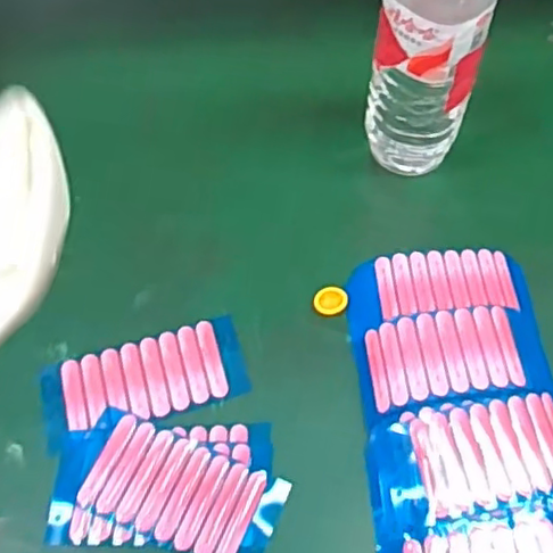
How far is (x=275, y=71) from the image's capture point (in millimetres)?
607

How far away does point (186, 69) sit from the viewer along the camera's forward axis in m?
0.605

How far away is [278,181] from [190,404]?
187 millimetres

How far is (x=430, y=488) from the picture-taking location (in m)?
0.391

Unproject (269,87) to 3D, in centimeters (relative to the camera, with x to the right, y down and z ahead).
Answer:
(-0.6, -16.4, 60.0)

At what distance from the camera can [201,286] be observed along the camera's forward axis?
490mm

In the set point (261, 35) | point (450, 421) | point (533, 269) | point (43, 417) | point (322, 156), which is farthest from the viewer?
point (261, 35)

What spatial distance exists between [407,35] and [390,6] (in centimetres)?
2.0

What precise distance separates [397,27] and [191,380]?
0.248 m

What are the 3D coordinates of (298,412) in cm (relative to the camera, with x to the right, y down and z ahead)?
(1.5, 8.1, 44.5)

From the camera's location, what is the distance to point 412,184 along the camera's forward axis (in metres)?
0.530

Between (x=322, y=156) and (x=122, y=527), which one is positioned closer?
(x=122, y=527)

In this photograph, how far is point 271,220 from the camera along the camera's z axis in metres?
0.527

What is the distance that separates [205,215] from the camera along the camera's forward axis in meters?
0.520

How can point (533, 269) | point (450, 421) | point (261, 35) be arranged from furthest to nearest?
point (261, 35), point (533, 269), point (450, 421)

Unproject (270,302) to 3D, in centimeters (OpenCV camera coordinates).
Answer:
(-0.3, 1.6, 49.0)

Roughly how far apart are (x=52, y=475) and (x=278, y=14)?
42.2 centimetres

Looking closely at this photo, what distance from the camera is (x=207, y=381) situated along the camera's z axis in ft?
1.477

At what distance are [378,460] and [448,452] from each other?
0.042m

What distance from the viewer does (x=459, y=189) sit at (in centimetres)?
52.2

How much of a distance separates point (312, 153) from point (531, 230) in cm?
18.1

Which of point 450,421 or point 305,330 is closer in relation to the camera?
point 450,421

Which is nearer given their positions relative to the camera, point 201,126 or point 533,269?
point 533,269
